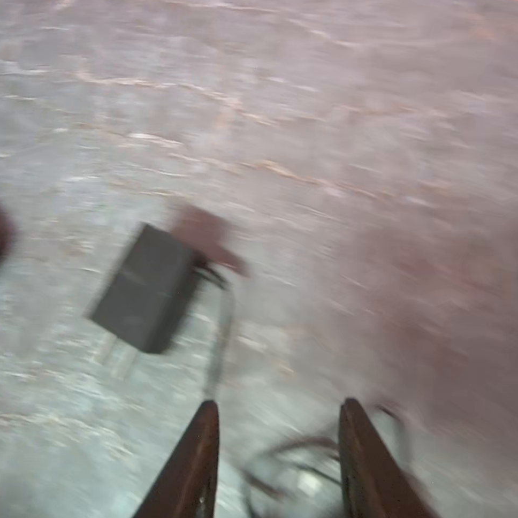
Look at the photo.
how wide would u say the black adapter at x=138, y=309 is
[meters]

~0.037 meters

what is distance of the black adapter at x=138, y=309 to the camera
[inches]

~6.4 inches

